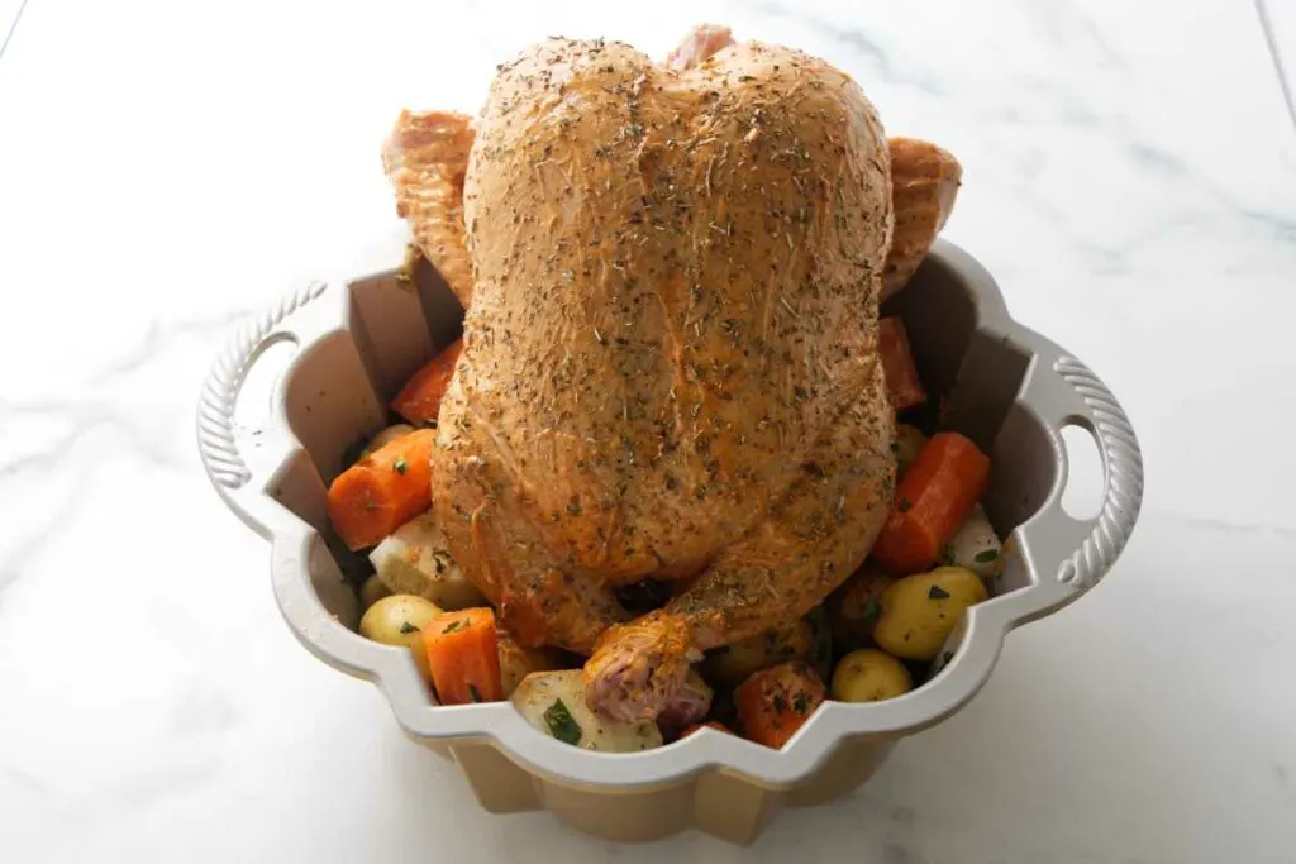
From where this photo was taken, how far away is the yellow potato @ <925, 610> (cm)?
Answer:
59.1
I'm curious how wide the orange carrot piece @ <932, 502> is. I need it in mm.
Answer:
25
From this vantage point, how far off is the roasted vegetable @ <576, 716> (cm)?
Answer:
55.5
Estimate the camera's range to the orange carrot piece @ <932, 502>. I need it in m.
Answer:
0.618
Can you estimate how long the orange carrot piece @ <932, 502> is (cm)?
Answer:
5.3
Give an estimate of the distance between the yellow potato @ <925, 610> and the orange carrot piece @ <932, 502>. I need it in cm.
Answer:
4.4
